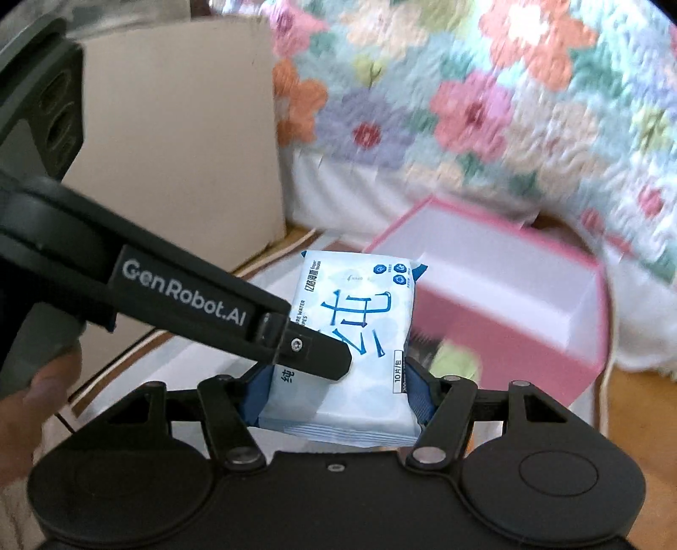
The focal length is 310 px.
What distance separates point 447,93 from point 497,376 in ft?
1.358

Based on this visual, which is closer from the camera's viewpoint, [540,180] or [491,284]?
[540,180]

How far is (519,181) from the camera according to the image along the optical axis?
384mm

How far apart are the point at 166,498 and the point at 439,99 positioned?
544 millimetres

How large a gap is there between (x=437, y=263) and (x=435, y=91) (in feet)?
0.935

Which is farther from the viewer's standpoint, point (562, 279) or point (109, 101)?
point (562, 279)

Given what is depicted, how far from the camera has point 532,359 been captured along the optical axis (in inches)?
9.69

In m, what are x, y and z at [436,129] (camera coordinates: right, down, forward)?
(0.163, -0.264, 0.443)

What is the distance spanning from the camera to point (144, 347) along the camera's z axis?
37.1 cm

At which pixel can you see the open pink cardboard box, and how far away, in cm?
(499,296), 43.1 cm

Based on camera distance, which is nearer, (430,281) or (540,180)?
(540,180)

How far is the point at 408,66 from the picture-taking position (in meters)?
0.399

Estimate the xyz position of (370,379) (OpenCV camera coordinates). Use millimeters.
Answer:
(15, 34, 123)

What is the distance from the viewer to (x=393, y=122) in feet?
1.481

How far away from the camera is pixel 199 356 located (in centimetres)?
36.4

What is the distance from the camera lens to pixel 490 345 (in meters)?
0.280

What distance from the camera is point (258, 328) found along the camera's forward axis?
86 mm

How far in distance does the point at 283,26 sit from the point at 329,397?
0.555 meters
